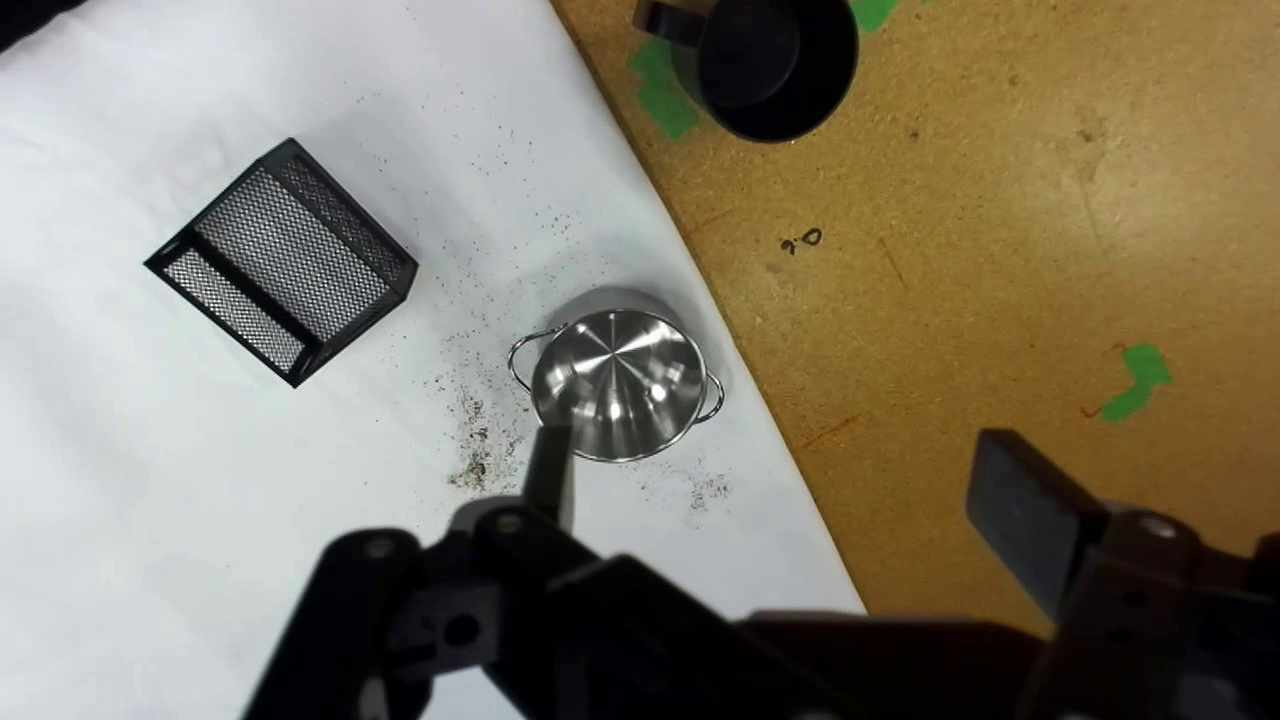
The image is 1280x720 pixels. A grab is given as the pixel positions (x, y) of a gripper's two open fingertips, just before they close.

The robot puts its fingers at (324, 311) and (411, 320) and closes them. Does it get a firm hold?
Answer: Yes

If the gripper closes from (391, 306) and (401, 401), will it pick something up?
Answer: No

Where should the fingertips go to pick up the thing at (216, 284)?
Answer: [[286, 287], [289, 395]]

